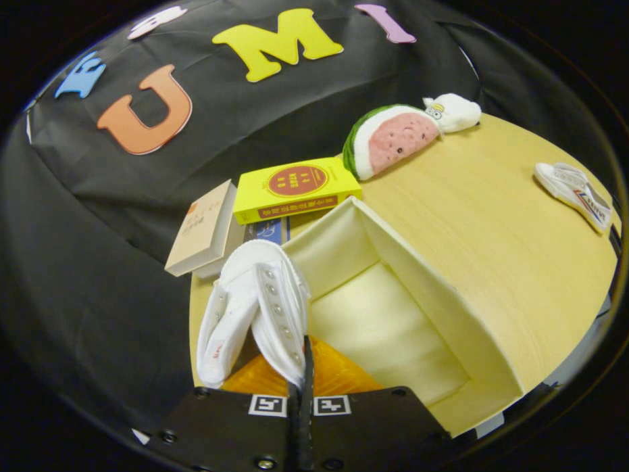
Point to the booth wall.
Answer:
(91, 265)

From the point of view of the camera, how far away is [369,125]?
1.339 ft

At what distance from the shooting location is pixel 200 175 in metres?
0.594

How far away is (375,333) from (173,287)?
758mm

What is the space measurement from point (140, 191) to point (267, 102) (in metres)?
0.523

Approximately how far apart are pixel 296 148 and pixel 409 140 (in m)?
0.359

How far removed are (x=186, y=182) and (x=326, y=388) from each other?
2.350 ft

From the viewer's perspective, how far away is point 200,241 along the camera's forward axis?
38.9 cm

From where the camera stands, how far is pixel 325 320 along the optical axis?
1.024ft

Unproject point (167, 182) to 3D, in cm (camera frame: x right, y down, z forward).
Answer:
(-47.1, -20.0, 56.2)

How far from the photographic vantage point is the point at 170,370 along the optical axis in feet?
1.531

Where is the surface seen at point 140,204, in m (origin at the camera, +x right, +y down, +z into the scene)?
(-0.593, -0.130, 0.561)

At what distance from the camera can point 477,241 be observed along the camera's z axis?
281 millimetres

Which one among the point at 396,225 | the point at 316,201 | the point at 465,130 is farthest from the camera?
the point at 465,130

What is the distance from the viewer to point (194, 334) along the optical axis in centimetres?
37.5

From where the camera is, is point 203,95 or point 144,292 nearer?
point 203,95

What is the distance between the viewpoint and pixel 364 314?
295mm

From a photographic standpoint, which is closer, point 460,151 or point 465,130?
point 460,151
